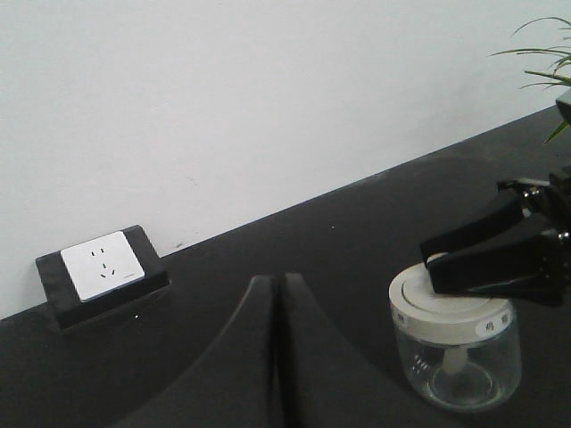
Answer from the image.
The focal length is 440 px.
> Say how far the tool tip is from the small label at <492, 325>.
8.4 inches
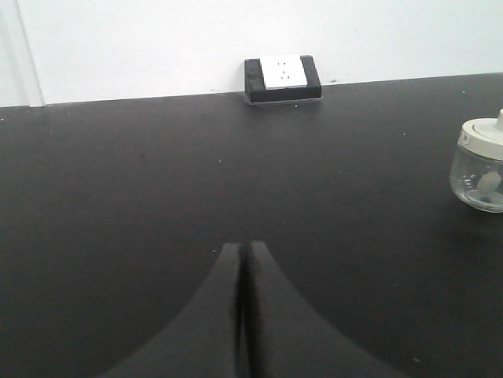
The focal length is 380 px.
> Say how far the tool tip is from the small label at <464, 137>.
14.3 inches
